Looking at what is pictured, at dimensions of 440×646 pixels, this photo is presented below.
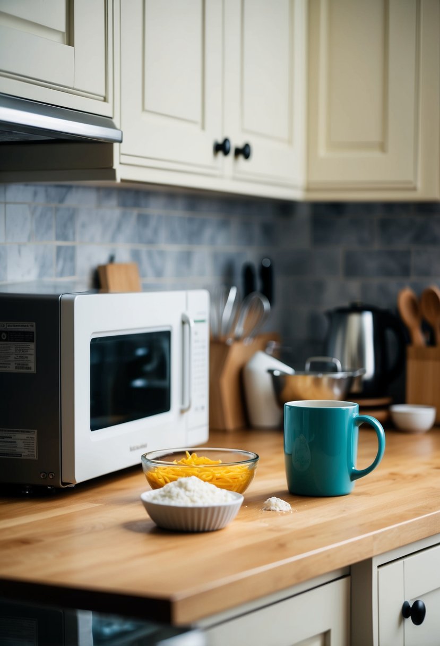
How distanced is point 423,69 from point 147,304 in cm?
99

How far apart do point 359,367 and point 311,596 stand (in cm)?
113

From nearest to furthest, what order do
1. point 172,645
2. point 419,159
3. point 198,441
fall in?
point 172,645, point 198,441, point 419,159

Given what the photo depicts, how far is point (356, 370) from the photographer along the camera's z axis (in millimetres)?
2186

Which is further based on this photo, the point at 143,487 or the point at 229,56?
the point at 229,56

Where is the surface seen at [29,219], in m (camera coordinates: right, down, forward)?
(-0.39, -0.21, 1.72)

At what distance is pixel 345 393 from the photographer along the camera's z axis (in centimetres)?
208

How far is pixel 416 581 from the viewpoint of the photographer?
133 centimetres

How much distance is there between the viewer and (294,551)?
108cm

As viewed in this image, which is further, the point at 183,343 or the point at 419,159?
the point at 419,159

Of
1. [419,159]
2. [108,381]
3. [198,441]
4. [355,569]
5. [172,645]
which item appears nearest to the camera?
[172,645]

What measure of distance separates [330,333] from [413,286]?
0.31 metres

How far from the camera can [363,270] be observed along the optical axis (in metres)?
2.47

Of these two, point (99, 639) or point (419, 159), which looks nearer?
point (99, 639)

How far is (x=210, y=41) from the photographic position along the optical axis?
5.67 feet

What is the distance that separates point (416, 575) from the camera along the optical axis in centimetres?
132

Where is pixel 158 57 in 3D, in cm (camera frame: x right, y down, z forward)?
(-11, -49, 158)

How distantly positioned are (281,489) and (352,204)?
124 cm

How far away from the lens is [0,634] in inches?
49.4

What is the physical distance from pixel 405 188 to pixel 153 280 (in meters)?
0.67

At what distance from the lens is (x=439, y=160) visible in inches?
81.3

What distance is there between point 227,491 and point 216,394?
88 cm

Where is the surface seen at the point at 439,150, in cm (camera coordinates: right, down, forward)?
(53, -42, 206)
